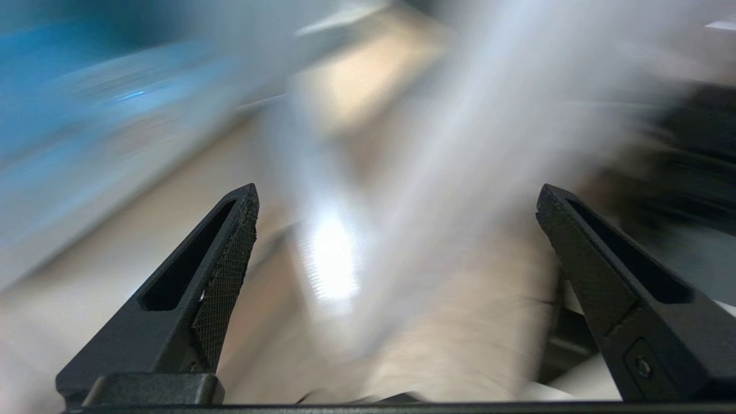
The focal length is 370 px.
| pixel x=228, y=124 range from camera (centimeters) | 47.2 |
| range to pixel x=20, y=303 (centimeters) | 31.7 |
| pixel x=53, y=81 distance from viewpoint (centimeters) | 34.3 |
